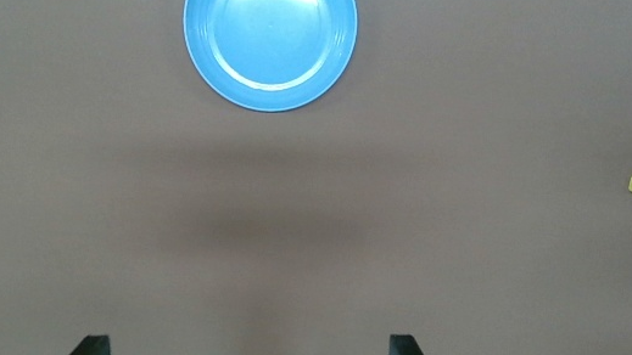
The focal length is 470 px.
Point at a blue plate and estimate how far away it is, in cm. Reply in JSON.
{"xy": [270, 4], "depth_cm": 54.7}
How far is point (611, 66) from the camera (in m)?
0.57
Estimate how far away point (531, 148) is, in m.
0.60
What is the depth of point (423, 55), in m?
0.57
